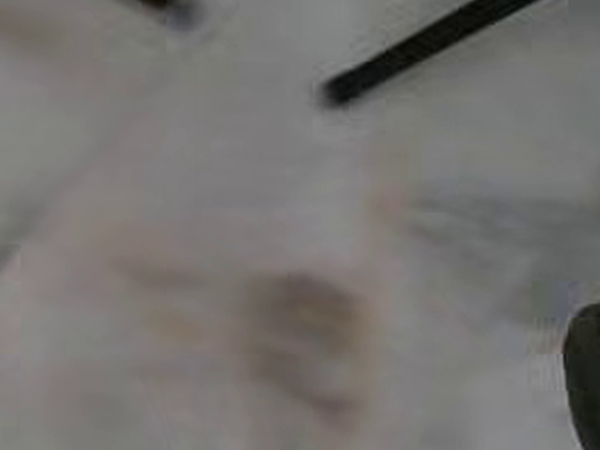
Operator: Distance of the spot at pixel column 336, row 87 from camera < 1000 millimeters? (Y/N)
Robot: Y
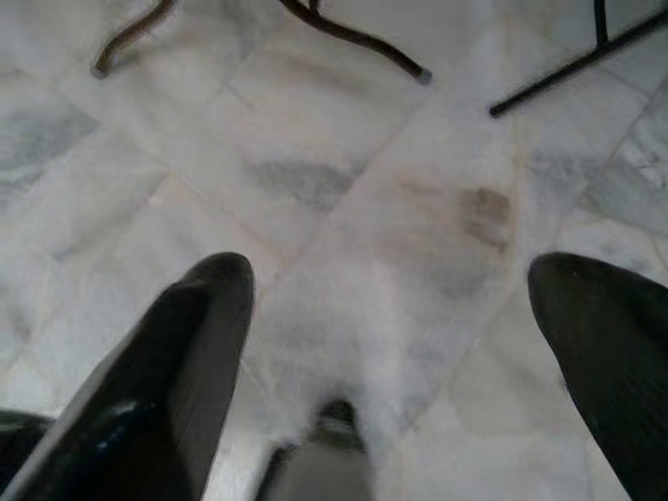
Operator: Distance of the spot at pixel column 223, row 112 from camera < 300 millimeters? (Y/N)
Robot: N
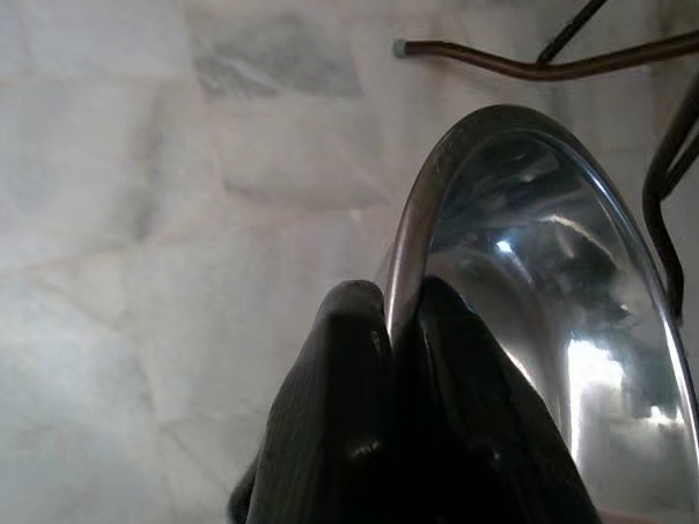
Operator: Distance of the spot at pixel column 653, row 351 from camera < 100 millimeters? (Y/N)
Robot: N
